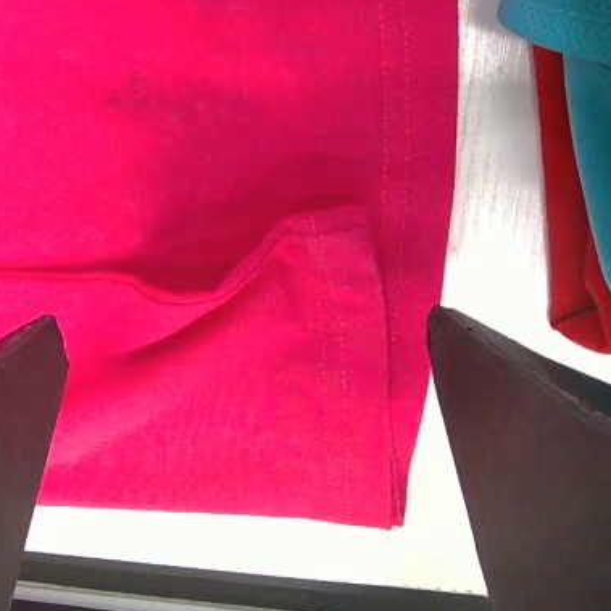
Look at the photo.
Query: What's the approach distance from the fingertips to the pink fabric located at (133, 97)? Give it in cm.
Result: Approx. 7.1 centimeters.
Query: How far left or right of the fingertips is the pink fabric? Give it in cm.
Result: Left 3.4 centimeters.
